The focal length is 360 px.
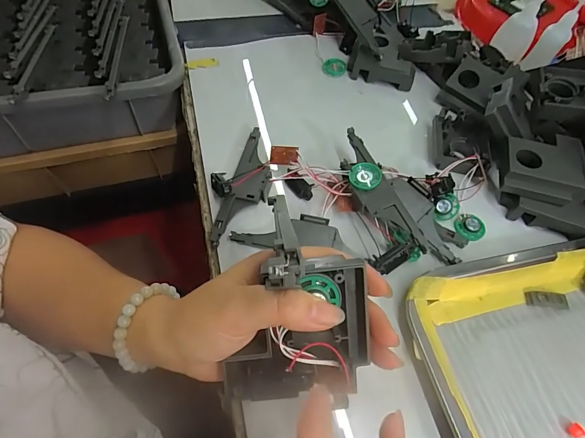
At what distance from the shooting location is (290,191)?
0.35 meters

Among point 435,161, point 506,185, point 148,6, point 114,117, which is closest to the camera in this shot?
point 506,185

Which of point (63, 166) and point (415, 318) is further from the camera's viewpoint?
point (63, 166)

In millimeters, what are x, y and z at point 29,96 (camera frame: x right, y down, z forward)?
(-276, -129, 381)

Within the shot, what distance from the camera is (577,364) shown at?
28.7cm

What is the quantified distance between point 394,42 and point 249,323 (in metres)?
0.43

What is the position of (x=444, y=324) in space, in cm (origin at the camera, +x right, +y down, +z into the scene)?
(12.6, 8.7, 30.1)

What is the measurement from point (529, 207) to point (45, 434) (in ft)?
1.33

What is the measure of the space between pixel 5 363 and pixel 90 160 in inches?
13.65

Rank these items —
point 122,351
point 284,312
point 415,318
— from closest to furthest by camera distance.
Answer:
1. point 284,312
2. point 122,351
3. point 415,318

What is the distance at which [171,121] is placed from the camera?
47.6 cm

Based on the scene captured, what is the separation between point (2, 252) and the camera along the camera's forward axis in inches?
10.46

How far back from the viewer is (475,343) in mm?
294

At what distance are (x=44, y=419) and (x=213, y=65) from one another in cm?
40.0

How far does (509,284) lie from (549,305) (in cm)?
3.5

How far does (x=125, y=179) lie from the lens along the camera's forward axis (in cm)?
53.9

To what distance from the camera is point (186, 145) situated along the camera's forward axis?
0.50 metres

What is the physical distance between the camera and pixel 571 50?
1.647 ft

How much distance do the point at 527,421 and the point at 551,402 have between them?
0.086 ft

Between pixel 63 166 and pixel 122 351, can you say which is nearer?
pixel 122 351

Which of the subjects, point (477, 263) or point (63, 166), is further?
point (63, 166)

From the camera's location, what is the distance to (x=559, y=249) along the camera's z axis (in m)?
0.33

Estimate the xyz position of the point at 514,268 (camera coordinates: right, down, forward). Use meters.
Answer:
(0.194, 0.044, 0.317)
